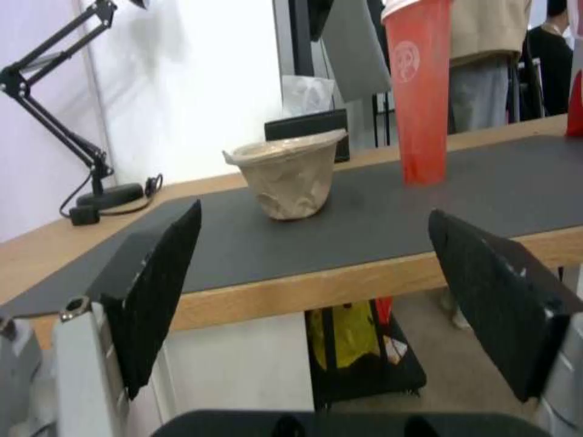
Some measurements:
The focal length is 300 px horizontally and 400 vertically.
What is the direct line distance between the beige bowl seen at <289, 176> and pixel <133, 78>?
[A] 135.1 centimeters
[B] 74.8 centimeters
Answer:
B
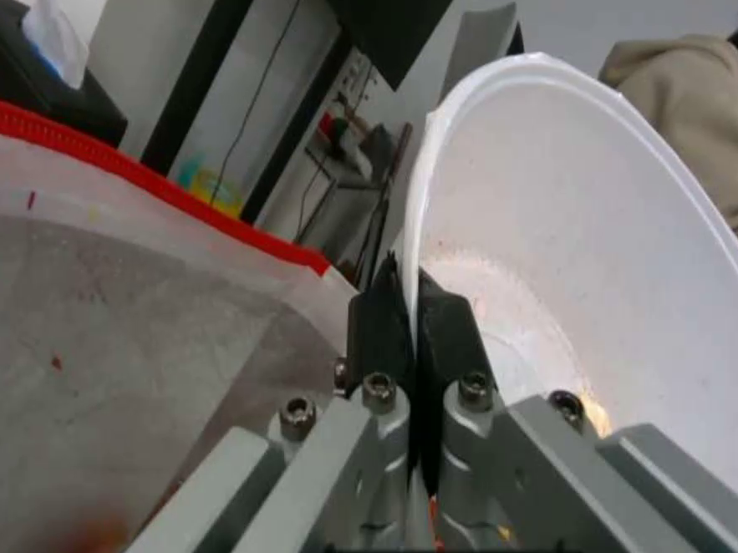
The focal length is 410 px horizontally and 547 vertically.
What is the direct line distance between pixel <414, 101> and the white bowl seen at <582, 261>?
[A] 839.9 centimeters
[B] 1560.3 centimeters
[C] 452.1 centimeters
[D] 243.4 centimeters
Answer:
D
